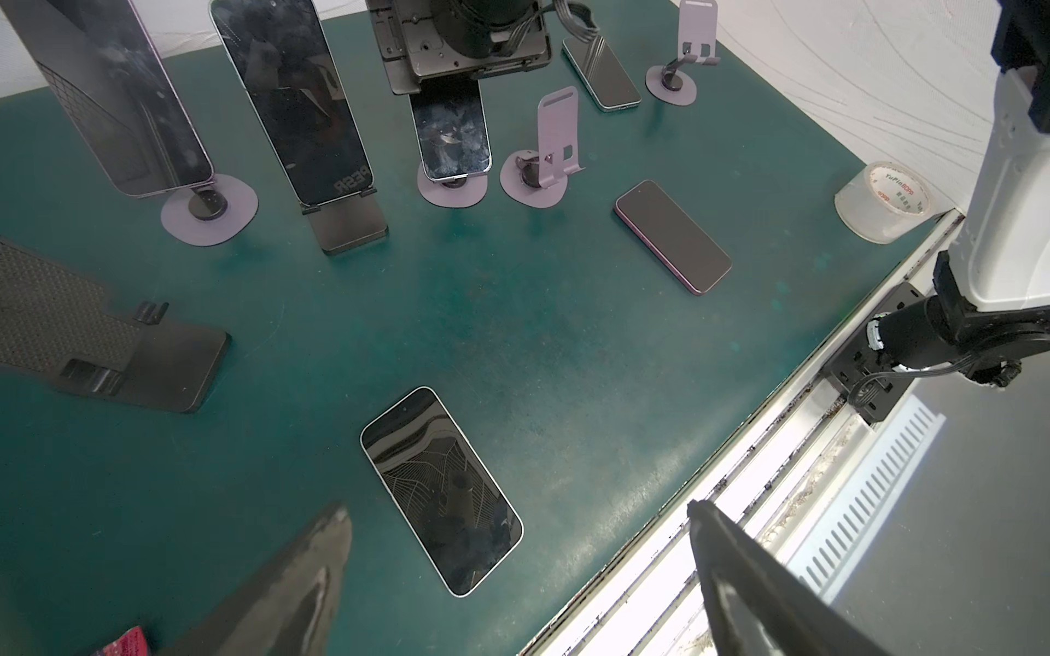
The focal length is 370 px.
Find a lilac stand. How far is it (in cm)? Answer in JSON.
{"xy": [439, 194], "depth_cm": 42.9}
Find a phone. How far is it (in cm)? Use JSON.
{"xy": [450, 499], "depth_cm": 30.6}
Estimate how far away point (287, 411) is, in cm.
31.8
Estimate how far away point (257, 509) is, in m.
0.288
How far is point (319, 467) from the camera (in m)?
0.305
